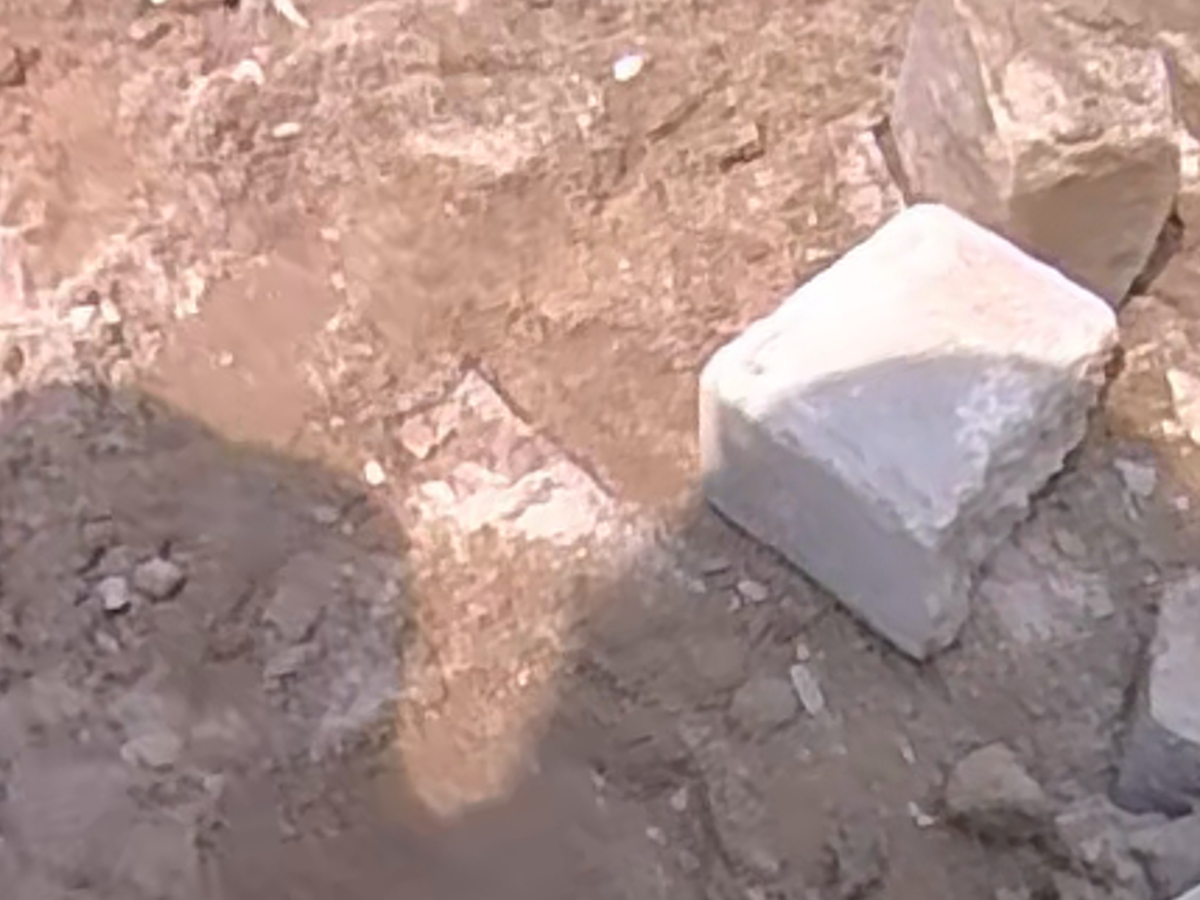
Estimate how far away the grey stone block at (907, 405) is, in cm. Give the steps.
Opposite edges: (999, 237), (791, 566)
True span ≈ 11.9 cm
Span in pixels = √((999 - 791)² + (566 - 237)²) = 389 px
Focal length ≈ 1640 px
Depth = focal length · true span / span in pixels = 1640 · 11.9 / 389 = 50.2 cm
